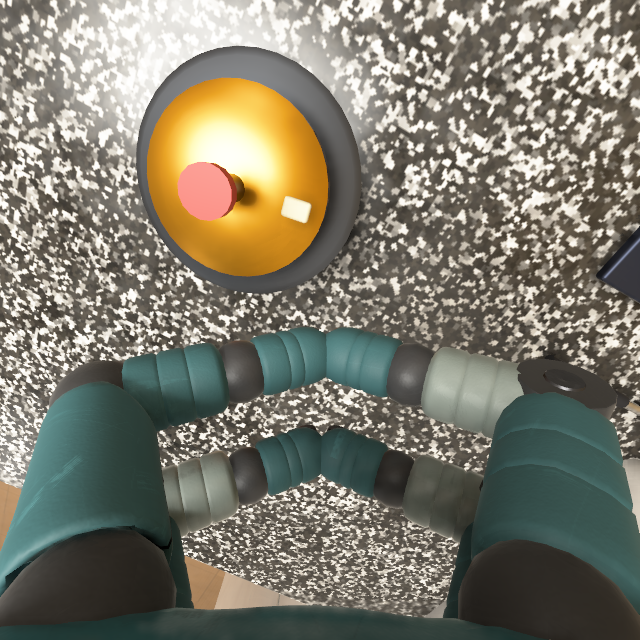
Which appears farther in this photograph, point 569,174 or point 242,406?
point 242,406

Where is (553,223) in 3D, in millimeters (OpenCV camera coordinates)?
(166, -69, 244)

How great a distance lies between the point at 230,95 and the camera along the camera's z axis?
183mm

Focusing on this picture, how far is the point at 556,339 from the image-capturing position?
0.278 metres

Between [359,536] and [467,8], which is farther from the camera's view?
[359,536]

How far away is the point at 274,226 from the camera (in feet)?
0.675

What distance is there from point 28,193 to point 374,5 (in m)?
0.281

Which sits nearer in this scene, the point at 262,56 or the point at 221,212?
the point at 221,212

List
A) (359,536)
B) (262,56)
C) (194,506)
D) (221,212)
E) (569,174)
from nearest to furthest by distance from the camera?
(194,506), (221,212), (262,56), (569,174), (359,536)

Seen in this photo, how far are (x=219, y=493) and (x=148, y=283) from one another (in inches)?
9.51

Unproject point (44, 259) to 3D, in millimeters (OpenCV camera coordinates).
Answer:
(-231, -51, 288)

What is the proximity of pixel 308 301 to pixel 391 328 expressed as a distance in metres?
0.073

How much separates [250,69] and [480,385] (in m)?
0.215

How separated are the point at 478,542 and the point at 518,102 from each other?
0.261 meters

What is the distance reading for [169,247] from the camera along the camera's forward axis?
0.247m

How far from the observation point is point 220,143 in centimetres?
18.9

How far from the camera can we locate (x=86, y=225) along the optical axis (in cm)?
27.4

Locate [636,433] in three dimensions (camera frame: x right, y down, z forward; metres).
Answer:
(0.283, 0.101, 0.307)

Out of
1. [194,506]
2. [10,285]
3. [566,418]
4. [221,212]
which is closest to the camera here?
[566,418]

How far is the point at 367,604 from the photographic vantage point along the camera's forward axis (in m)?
0.442

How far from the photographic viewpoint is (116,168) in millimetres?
254

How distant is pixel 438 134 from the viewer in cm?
22.9

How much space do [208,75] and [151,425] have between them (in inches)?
8.45
